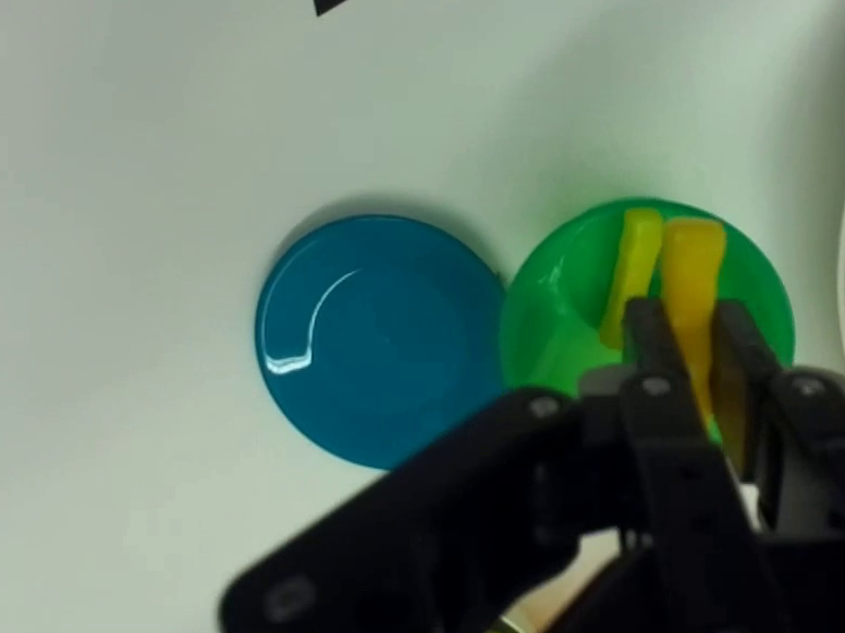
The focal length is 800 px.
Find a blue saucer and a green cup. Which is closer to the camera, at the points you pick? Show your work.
Blue saucer: at (378, 318), depth ≈ 29.6 cm
Green cup: at (556, 296), depth ≈ 21.6 cm
Depths: 21.6 < 29.6
Answer: green cup
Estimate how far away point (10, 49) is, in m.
0.292
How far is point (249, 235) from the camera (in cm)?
30.0
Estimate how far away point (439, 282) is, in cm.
29.0
